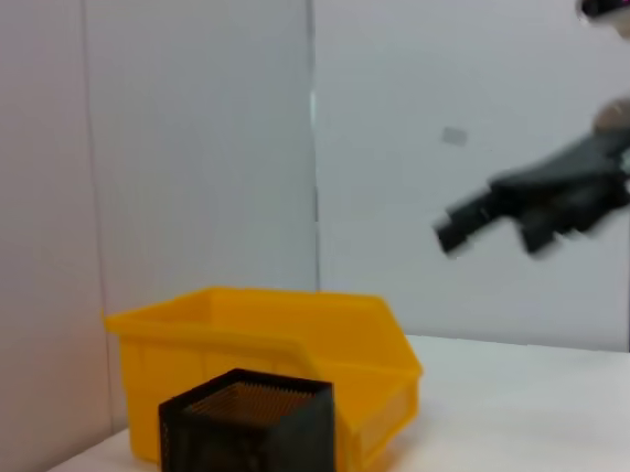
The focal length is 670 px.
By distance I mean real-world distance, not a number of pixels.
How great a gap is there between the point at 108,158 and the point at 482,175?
471mm

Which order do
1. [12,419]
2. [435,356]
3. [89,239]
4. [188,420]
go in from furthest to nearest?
[435,356]
[89,239]
[12,419]
[188,420]

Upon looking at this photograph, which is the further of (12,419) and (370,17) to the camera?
(370,17)

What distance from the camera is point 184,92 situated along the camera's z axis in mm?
713

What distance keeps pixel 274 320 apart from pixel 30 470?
23.3cm

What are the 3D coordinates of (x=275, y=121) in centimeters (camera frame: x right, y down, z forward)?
(-5.1, -14.8, 87.0)

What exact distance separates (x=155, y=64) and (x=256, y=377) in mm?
384

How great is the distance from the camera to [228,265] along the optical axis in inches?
30.89

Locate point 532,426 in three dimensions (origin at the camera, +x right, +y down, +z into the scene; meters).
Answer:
(0.189, 0.166, 0.591)

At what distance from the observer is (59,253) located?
1.869 feet

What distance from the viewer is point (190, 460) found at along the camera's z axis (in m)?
0.349

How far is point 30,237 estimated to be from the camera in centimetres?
54.3

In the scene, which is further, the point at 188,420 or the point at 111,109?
the point at 111,109

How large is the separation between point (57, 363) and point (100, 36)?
0.956ft

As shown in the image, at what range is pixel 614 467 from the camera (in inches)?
19.99

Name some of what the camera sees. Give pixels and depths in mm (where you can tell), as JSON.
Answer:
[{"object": "trash can", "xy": [262, 328]}, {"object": "pen holder", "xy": [247, 439], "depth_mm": 331}]

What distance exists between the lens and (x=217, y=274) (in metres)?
0.765

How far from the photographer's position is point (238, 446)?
33.4cm
